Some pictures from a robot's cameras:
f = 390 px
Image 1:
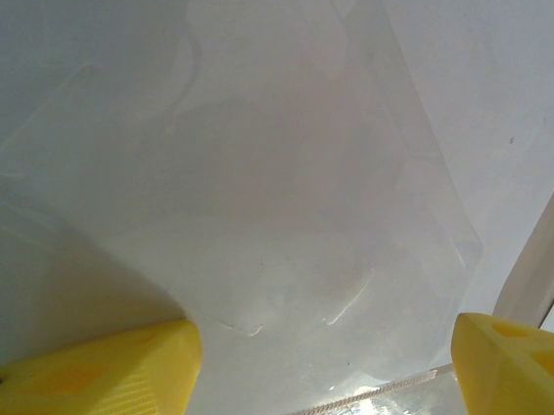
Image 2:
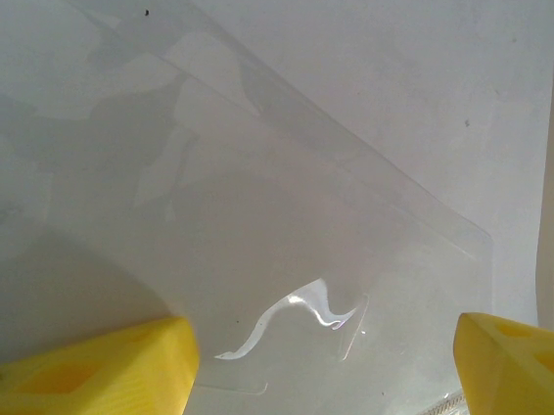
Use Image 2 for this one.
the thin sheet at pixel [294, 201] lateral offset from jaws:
left by 0.7 centimeters
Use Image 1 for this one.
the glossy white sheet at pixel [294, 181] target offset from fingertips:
left by 0.6 centimeters, up by 3.6 centimeters and forward by 1.1 centimeters
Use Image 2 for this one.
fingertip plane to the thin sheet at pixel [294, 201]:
2.2 centimeters
